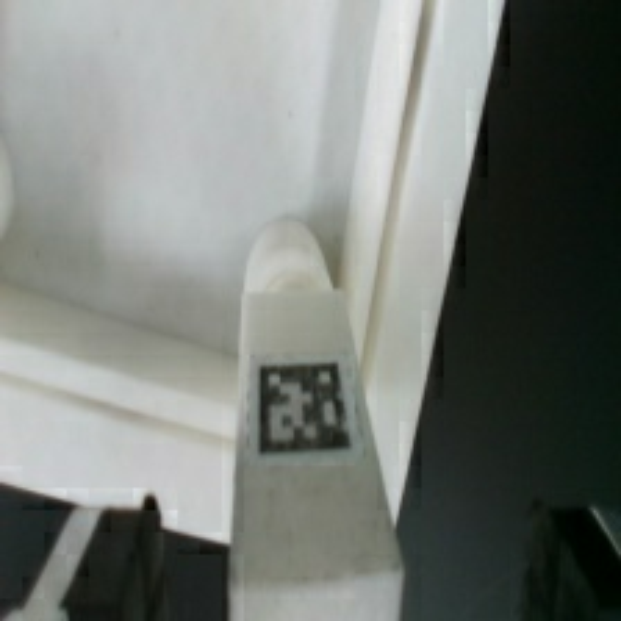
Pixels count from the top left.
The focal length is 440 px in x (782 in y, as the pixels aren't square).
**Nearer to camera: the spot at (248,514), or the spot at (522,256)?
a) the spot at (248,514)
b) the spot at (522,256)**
a)

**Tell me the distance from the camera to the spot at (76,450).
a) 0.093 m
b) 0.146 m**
b)

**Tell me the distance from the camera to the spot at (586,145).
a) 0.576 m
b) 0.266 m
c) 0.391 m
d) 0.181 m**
d)

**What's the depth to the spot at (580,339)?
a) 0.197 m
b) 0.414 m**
a)

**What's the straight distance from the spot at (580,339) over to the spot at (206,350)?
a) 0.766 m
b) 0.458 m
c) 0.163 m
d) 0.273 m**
c)

